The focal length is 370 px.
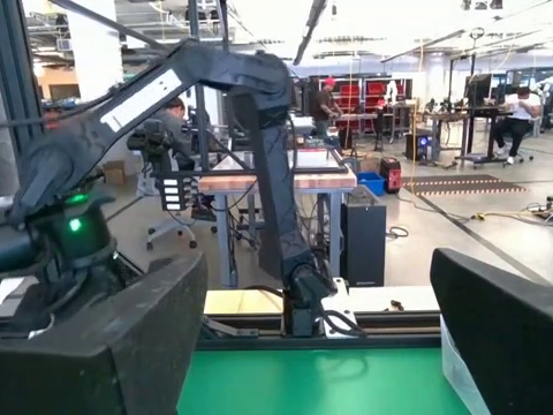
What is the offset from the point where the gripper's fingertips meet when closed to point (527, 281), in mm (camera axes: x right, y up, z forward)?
(43, 2, -29)

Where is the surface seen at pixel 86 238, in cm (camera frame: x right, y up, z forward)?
(-19.8, -3.2, 39.0)

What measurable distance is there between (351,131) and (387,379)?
4752 millimetres

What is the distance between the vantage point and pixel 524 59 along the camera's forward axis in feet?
15.608

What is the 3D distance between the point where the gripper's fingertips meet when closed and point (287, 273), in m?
0.423

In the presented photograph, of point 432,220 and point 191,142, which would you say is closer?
point 191,142

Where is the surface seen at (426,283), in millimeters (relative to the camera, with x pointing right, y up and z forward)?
(978, -490, 2408)

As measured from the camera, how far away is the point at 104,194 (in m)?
0.402

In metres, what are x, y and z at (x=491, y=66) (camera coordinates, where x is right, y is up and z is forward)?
(2.835, 1.861, 4.837)

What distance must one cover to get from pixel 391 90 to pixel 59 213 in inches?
199.53

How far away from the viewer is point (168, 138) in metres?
2.148

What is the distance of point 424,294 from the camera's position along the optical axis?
2.252 feet

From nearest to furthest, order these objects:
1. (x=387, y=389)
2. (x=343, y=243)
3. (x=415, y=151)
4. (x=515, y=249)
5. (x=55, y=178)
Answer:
(x=55, y=178)
(x=387, y=389)
(x=343, y=243)
(x=515, y=249)
(x=415, y=151)

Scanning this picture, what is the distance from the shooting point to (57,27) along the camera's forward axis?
176.66 inches

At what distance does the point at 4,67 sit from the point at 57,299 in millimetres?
312

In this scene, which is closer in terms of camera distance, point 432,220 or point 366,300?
point 366,300

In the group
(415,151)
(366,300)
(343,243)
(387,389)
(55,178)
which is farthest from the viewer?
(415,151)

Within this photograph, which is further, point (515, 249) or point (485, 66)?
point (485, 66)

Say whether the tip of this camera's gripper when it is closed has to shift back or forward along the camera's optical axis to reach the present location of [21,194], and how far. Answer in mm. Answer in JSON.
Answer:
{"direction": "forward", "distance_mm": 238}

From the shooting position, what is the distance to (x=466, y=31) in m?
4.670

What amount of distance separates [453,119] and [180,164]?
4.137 metres

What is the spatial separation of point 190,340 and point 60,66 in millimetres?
5705

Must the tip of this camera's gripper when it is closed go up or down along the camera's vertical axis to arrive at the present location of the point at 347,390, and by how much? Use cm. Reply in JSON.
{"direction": "down", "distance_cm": 21.7}

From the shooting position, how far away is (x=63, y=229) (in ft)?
1.240

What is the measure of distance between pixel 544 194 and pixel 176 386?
4.949 meters

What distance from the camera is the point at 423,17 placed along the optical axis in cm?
461.4

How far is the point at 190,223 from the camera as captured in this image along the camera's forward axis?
3.511 m
